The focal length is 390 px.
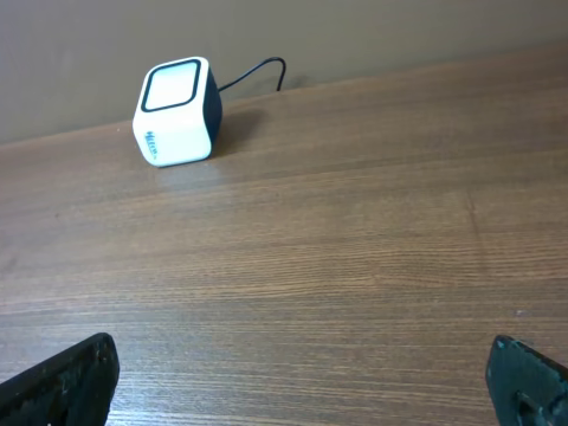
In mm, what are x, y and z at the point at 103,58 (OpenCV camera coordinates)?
(-278, -239, 603)

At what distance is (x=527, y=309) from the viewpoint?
0.22m

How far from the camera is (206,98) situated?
1.503 feet

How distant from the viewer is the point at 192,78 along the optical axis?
47.1cm

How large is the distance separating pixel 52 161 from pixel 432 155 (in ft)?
1.77

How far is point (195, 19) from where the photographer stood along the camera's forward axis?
548 mm

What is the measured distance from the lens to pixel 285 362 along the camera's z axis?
23.8 cm

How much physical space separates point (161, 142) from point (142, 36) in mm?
221

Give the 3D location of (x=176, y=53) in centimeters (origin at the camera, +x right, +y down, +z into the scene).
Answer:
(-16.0, -24.0, 58.3)

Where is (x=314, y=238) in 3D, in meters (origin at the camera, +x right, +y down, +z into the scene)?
(0.025, 0.021, 0.317)

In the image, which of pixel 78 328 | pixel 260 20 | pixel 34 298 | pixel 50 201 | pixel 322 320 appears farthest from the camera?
pixel 260 20

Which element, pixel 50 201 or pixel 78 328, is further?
pixel 50 201

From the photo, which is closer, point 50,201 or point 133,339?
point 133,339

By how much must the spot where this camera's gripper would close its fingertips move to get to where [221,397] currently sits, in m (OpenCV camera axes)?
(-0.042, 0.076, 0.138)

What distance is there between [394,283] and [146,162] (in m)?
0.37

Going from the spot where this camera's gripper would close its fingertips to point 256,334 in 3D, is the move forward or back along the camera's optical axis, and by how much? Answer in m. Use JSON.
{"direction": "forward", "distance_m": 0.166}

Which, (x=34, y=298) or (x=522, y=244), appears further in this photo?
(x=34, y=298)

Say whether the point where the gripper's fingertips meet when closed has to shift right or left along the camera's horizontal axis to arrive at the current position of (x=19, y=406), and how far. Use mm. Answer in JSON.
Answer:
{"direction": "left", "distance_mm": 49}

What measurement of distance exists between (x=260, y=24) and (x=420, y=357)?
0.49 meters

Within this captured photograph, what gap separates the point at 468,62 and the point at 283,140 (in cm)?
27.6

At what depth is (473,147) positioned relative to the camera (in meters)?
0.36

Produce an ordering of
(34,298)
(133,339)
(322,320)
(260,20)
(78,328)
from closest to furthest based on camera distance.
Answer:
(322,320) < (133,339) < (78,328) < (34,298) < (260,20)

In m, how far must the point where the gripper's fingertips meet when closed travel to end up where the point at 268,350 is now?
0.16

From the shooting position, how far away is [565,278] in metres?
0.23

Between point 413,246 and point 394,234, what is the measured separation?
1.9 centimetres

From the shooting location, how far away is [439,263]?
0.27 meters

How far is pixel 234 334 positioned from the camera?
0.27 metres
